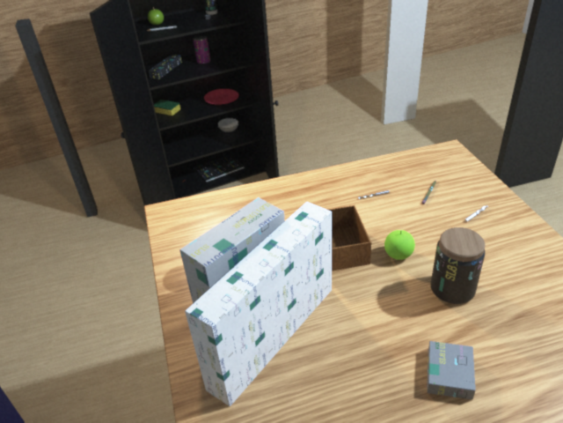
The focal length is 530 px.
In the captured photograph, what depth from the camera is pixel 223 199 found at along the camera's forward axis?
1254 mm

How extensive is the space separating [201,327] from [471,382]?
424 millimetres

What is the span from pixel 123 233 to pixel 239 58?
3.385ft

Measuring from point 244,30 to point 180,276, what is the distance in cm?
177.4

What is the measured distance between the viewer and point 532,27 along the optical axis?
7.144 feet

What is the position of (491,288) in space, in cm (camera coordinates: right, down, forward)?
(40.0, 14.7, 98.0)

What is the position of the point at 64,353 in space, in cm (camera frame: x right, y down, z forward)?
(-83.0, 54.5, 207.8)

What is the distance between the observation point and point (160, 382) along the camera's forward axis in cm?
194.3

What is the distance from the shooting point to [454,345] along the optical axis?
85.5cm

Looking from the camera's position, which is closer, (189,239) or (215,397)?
(215,397)

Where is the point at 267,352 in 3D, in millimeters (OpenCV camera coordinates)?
(-22, 232, 872)

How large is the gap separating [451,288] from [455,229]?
0.106 meters

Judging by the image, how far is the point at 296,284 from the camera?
87.4 centimetres

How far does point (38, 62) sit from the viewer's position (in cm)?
223.5

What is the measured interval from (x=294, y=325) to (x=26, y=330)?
5.440 ft

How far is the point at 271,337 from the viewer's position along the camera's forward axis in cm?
86.4

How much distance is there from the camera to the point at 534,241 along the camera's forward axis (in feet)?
3.516

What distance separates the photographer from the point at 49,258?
8.246ft

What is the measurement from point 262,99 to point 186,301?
1.734 metres
